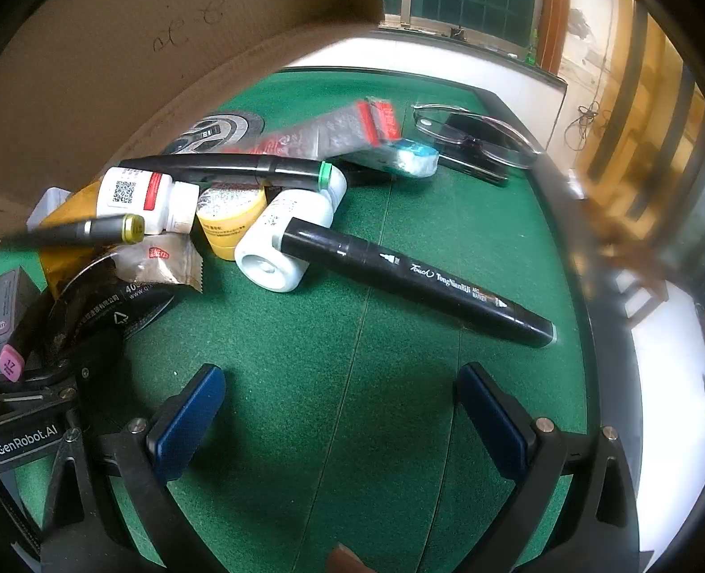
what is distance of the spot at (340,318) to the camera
137 mm

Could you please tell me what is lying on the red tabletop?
The tabletop is actually green.

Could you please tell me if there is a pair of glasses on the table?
Yes, there is.

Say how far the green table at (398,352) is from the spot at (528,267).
112 mm

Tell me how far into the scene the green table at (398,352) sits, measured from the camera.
127 mm

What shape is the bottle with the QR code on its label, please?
It is roughly cylindrical, with a narrower round cap.

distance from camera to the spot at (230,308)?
138 mm

